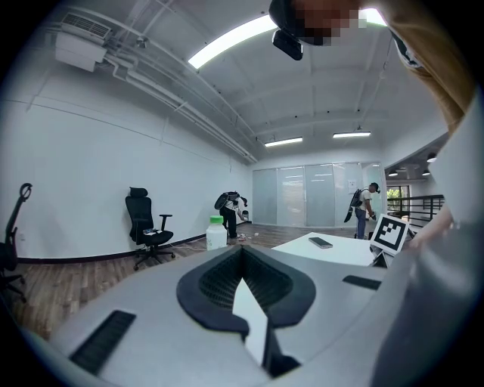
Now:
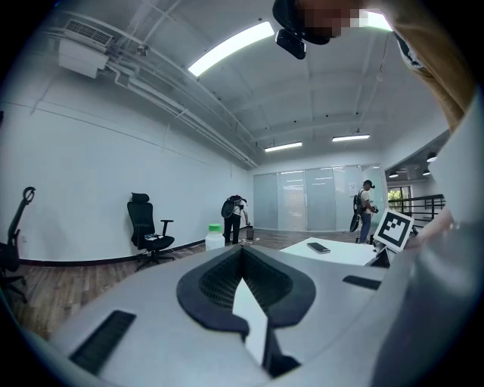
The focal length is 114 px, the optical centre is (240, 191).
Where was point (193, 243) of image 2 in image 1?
[192, 238]
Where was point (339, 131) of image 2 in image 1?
[340, 127]
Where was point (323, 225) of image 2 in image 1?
[321, 221]
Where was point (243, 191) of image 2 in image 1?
[243, 186]
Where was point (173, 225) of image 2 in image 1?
[172, 219]
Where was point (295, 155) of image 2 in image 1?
[295, 150]
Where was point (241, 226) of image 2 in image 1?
[238, 221]
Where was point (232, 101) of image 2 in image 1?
[232, 95]
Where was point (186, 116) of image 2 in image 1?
[185, 109]
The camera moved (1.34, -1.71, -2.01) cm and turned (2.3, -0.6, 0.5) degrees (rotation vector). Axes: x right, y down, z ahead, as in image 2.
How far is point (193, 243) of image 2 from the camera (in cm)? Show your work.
Same point in image 1: (192, 238)
Lens distortion: too large to triangulate
Depth by eye ≈ 250.6 cm
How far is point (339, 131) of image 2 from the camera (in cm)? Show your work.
Same point in image 1: (340, 127)
Lens distortion: too large to triangulate
Depth by eye ≈ 316.9 cm
